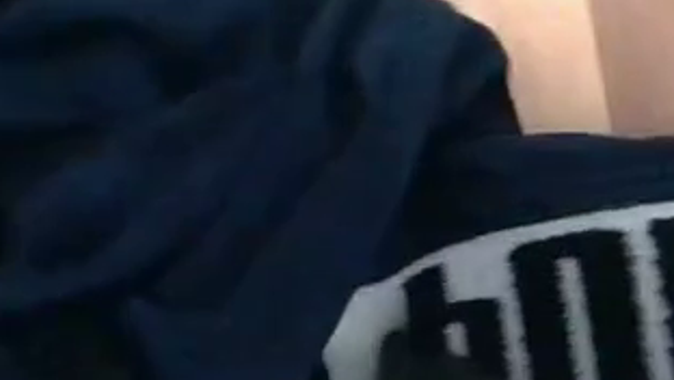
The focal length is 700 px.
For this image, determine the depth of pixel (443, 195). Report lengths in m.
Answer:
0.110 meters.
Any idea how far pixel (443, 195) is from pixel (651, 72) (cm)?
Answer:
3.7 centimeters.
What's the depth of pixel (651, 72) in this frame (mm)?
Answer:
118 millimeters.
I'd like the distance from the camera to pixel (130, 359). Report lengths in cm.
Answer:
9.1 centimeters.
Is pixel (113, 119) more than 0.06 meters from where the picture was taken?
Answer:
Yes.
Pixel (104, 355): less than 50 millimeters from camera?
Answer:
No.
